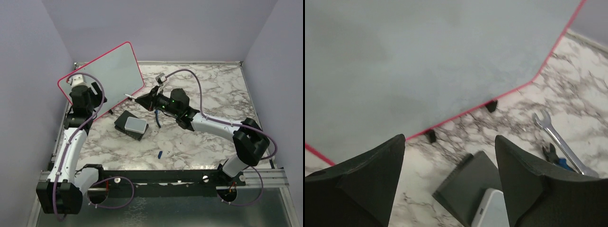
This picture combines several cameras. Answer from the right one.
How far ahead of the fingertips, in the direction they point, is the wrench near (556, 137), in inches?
Looks like 6.0 in.
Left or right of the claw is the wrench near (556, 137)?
It's right for the wrench near (556, 137).
